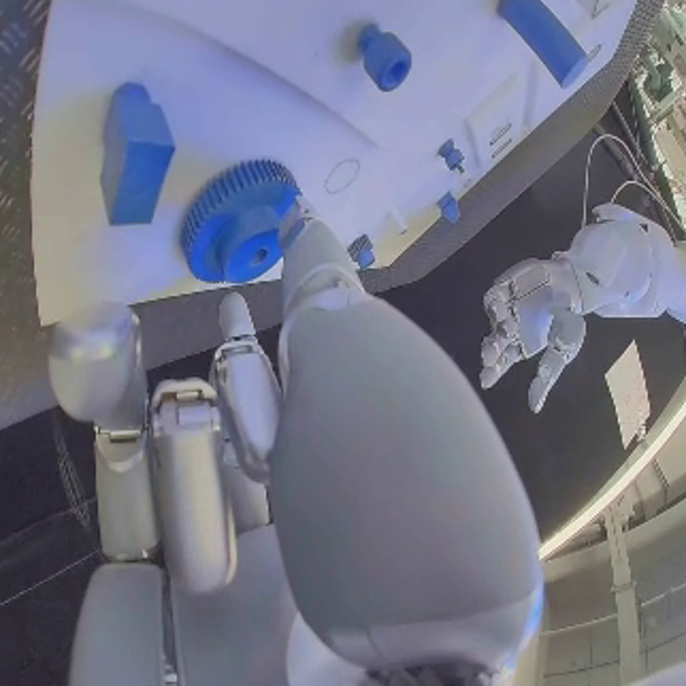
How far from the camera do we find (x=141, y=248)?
101 mm

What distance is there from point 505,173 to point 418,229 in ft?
0.583

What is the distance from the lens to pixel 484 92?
0.159 metres

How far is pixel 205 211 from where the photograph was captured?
9.9 centimetres

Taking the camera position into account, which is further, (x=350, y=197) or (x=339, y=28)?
(x=350, y=197)

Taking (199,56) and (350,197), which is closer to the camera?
(199,56)

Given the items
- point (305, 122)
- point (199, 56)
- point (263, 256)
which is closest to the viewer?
point (199, 56)

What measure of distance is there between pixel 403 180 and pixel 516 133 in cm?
14.2

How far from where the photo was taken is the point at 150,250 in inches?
4.15

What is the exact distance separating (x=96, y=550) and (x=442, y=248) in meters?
0.910

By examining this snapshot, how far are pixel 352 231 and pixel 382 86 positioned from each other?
161mm

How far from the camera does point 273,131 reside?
99mm

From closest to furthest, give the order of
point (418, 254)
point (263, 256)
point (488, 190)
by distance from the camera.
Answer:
1. point (263, 256)
2. point (488, 190)
3. point (418, 254)

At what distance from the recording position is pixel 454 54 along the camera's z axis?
3.94 inches

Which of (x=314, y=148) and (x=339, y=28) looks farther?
(x=314, y=148)

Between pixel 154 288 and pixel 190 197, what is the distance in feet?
0.171

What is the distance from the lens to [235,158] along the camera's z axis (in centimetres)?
9.9

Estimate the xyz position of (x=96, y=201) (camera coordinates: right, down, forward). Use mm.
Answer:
(-82, -39, 69)

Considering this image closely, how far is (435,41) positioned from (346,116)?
0.045 metres

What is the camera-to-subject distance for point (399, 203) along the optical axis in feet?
0.795

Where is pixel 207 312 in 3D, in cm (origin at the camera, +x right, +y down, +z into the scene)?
(-9.6, -1.8, 19.0)

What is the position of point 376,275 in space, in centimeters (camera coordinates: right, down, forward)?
(5.0, -8.0, 42.2)

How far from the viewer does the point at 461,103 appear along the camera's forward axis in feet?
0.515
